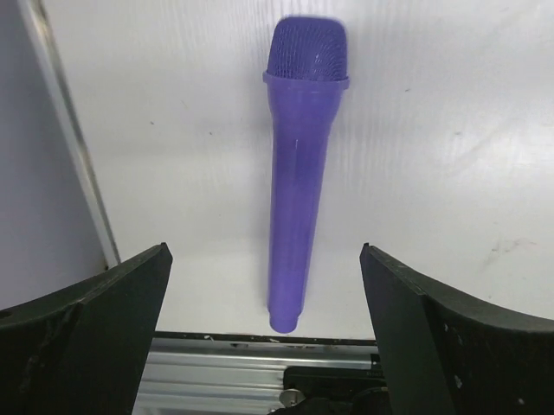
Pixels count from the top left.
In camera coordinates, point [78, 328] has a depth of 8.2 cm.
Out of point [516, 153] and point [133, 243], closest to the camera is point [516, 153].
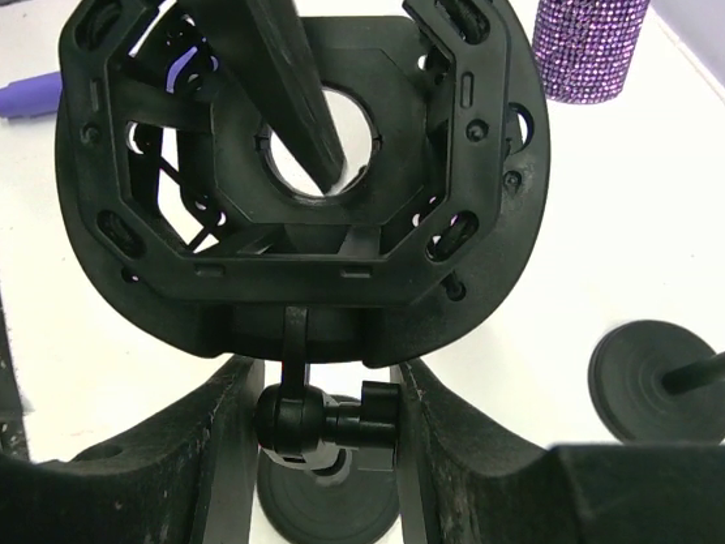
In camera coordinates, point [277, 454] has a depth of 12.0 cm.
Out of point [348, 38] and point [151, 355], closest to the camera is point [348, 38].
